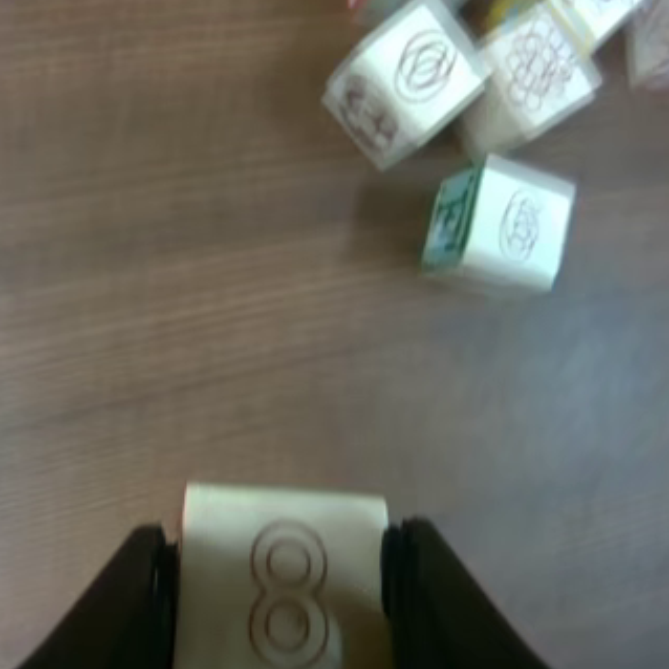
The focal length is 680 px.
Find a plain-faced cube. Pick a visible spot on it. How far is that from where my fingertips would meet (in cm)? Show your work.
Where the fingertips would meet: pixel (278, 561), depth: about 9.5 cm
Plain-faced cube: pixel (412, 76), depth: about 18.7 cm
Ahead = object depth - fingertip depth = 18.7 - 9.5 = 9.2 cm
Right of the fingertips: about 3.6 cm
Down from the fingertips: about -10.1 cm
Straight-line distance = sqrt(ahead^2 + right^2 + down^2) = sqrt(9.2^2 + 3.6^2 + (-10.1)^2) = 14.1 cm
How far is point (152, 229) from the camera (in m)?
0.197
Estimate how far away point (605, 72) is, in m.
0.240
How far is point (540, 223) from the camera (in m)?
0.194
